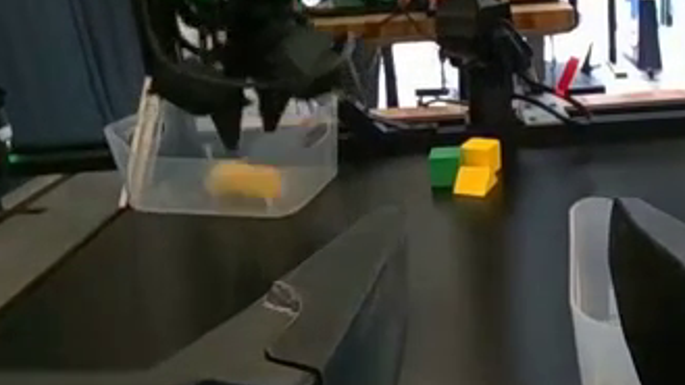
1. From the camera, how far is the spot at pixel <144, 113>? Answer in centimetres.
72.0 centimetres.
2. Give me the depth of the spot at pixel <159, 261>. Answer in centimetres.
59.9 centimetres.
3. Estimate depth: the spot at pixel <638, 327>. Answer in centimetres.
9.0 centimetres.
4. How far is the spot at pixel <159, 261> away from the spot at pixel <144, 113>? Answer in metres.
0.188 metres.
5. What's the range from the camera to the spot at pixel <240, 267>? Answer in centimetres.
57.0 centimetres.
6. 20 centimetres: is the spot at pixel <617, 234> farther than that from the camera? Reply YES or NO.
NO.
